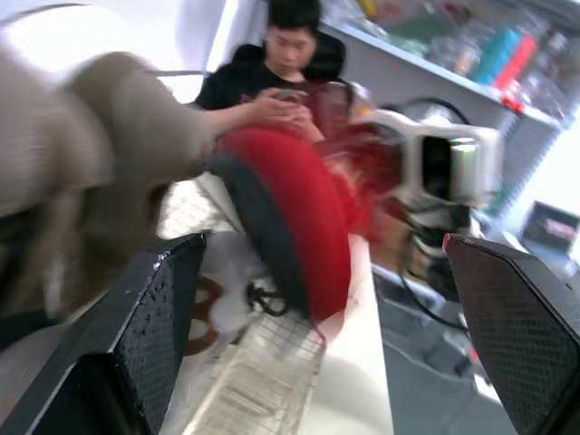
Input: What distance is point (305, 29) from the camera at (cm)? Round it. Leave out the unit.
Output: 100
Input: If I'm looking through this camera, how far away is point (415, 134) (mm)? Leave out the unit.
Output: 233
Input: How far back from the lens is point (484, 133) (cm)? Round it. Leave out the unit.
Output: 22
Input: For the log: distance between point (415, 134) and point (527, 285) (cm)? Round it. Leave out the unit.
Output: 18
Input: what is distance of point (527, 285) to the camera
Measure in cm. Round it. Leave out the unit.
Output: 7
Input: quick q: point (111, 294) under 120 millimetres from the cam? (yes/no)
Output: Yes.
